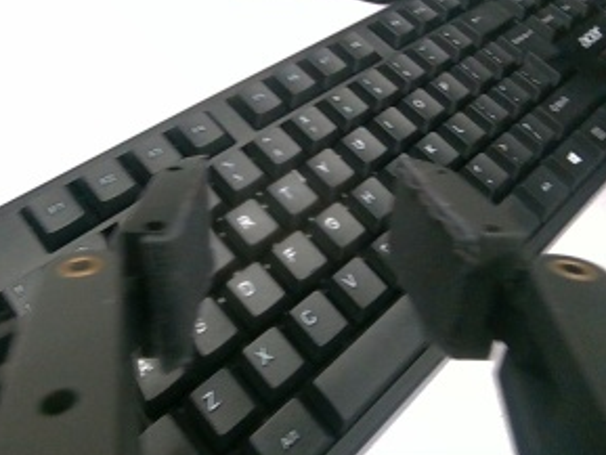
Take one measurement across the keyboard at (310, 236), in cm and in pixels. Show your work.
Physical size ≈ 13.2 cm
Opposite edges: (233, 85), (398, 405)
Size in the image = √((398 − 233)² + (405 − 85)²) = 360 px
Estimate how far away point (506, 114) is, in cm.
19.3
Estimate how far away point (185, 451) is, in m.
0.118
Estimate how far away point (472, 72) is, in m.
0.203
